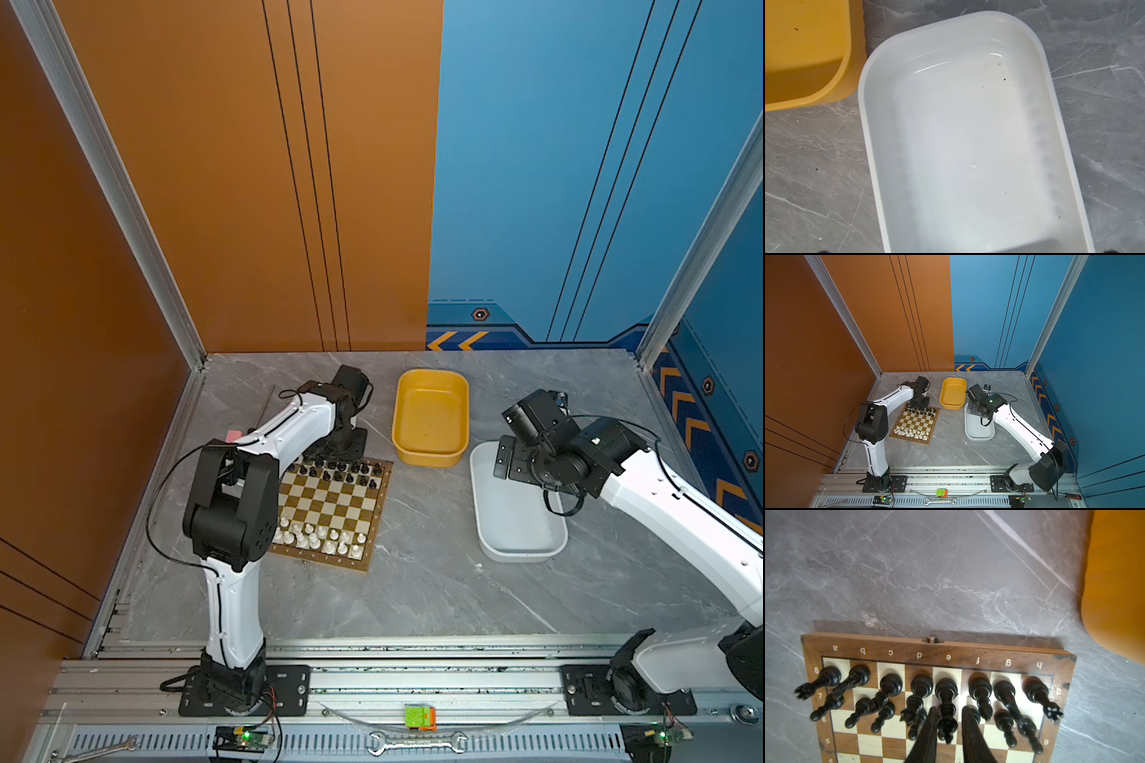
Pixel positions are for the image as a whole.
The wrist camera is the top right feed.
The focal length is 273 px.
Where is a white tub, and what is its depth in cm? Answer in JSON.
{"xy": [964, 149], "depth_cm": 28.7}
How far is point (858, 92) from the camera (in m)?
0.233
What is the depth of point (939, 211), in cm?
28.2
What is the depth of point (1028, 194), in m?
0.278
